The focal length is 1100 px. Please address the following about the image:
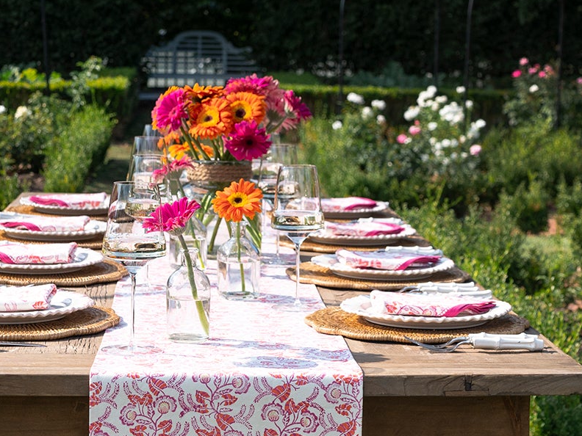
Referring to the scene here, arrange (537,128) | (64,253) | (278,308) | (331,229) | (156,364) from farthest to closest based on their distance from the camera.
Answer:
(537,128), (331,229), (64,253), (278,308), (156,364)

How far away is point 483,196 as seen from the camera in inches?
324

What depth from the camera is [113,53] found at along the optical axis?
1438cm

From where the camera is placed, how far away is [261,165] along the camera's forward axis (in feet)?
9.48

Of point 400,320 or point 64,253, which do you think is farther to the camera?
point 64,253

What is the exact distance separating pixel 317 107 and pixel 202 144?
8982 mm

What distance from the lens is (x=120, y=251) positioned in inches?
82.5

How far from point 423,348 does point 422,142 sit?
6353 millimetres

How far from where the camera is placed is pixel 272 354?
191 cm

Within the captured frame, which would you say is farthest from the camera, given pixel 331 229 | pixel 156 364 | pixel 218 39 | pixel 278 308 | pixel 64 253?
pixel 218 39

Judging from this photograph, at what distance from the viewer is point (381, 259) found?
2715 millimetres

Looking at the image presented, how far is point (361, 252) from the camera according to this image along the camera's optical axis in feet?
9.55

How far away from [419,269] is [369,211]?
1.00 metres

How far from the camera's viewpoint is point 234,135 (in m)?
2.23

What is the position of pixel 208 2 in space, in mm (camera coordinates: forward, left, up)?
(14965, 1127, 2930)

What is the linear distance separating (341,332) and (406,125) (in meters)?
8.92

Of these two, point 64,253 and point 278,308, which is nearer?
point 278,308

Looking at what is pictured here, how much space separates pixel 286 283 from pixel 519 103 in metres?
8.33

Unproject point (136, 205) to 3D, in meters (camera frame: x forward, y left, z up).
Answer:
(2.21, 0.31, 0.03)

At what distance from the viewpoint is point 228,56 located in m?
14.8

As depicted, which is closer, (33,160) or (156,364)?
(156,364)

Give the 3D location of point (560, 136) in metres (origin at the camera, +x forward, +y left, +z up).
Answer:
(8.82, -2.10, 0.64)

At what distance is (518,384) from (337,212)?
1740 millimetres
